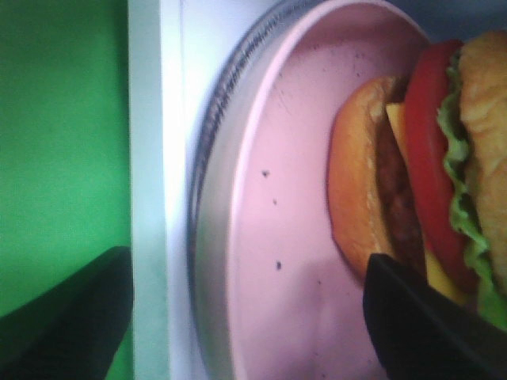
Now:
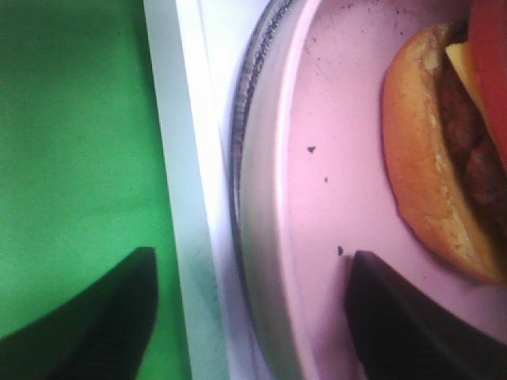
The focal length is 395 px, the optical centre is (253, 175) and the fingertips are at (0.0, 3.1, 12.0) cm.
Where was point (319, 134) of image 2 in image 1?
[274, 161]
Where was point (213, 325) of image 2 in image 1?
[159, 322]
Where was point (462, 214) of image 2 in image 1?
[382, 246]
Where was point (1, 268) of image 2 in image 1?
out of view
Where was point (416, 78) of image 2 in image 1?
[361, 123]
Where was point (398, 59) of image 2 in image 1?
[350, 103]
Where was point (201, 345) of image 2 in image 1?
[146, 339]
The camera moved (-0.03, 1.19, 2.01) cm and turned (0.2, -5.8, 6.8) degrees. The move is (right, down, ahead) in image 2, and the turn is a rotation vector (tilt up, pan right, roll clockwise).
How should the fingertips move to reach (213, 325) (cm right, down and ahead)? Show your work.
In image 1: (159, 322)
Lens distortion: small, but there's too little parallax to triangulate reliably
Depth ≈ 10.6 cm
Right of the camera = (x − centre x) × depth / focal length = (213 − 253) × 10.6 / 395 = -1.1 cm
Down from the camera = (y − centre y) × depth / focal length = (325 − 175) × 10.6 / 395 = 4.0 cm
From the fingertips = (right, down, depth) − fingertips = (-1.1, 4.0, 10.6) − (0.0, 3.1, 12.0) = (-1.1, 0.9, -1.4) cm
If I closed now, would that point be between the fingertips? yes
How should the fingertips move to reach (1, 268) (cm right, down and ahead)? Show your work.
In image 1: out of view, so can't triangulate
Depth ≈ 12.1 cm
Right of the camera = (x − centre x) × depth / focal length = (1 − 253) × 12.1 / 395 = -7.7 cm
Down from the camera = (y − centre y) × depth / focal length = (268 − 175) × 12.1 / 395 = 2.8 cm
From the fingertips = (right, down, depth) − fingertips = (-7.7, 2.8, 12.1) − (0.0, 3.1, 12.0) = (-7.7, -0.3, 0.1) cm
If I closed now, would that point be between the fingertips? no
